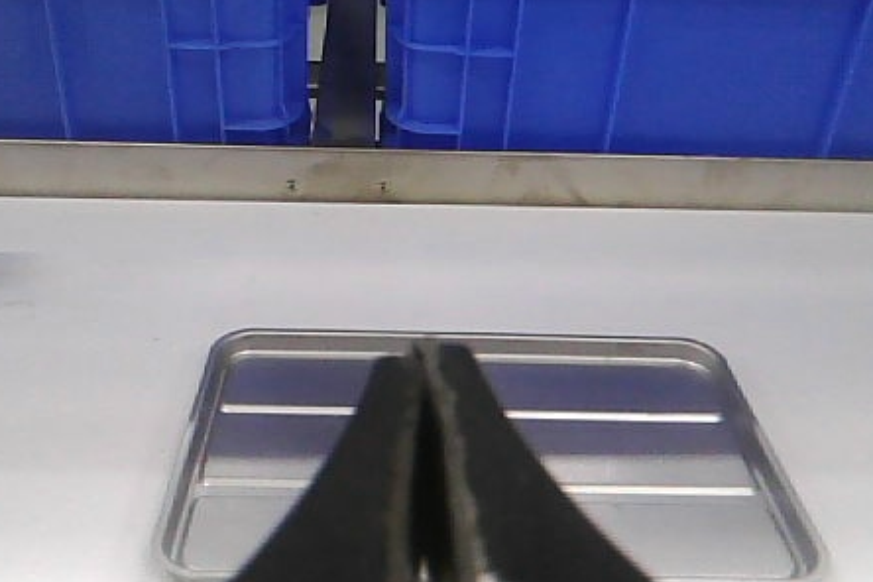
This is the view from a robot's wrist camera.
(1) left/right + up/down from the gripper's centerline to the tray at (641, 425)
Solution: 9.5 cm to the right / 18.2 cm down
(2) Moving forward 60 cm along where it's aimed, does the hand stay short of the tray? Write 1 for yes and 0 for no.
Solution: 0
